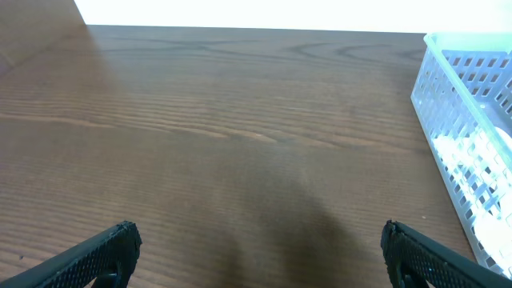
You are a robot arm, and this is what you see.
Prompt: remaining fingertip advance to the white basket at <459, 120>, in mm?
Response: 154 mm

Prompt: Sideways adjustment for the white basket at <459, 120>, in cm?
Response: right: 18.8 cm

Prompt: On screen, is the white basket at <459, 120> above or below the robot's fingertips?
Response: above

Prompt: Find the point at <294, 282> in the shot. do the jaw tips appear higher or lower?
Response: higher

